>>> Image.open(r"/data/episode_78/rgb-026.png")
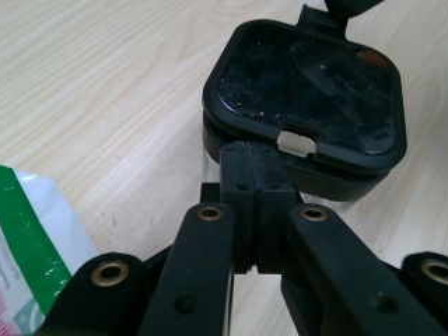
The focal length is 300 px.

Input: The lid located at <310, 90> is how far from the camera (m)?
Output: 0.122
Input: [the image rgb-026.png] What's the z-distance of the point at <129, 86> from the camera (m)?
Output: 0.235
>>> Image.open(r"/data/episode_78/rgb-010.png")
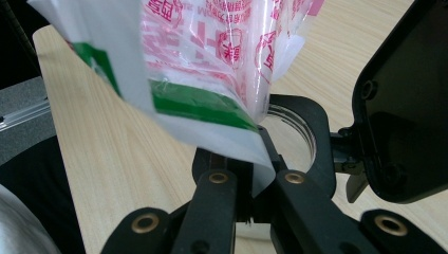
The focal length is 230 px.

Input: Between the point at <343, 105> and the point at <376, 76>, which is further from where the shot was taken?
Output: point at <343, 105>
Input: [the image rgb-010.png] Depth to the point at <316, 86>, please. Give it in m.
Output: 0.269
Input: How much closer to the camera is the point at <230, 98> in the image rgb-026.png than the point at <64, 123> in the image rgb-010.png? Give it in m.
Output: 0.149
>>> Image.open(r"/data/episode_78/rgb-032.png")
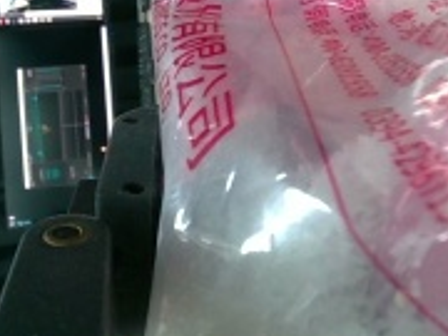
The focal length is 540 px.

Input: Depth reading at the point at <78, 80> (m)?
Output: 1.607
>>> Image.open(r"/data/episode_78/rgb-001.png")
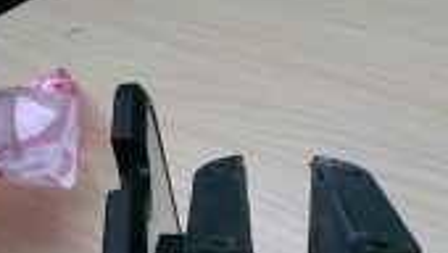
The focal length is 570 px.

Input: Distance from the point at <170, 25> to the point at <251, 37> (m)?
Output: 0.083
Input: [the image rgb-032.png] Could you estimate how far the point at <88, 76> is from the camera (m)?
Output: 1.609
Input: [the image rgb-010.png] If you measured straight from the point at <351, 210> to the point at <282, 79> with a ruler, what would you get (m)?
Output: 0.159
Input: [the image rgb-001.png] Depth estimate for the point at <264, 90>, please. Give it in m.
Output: 0.399
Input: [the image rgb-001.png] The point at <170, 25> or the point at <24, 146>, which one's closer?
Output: point at <24, 146>
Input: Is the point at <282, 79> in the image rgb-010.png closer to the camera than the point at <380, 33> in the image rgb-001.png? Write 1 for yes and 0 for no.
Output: 1
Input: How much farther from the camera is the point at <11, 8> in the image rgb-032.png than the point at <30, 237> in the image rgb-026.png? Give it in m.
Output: 1.461
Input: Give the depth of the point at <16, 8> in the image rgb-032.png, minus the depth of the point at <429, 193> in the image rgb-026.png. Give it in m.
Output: 1.359
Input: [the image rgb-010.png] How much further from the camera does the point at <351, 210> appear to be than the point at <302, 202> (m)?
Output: 0.121
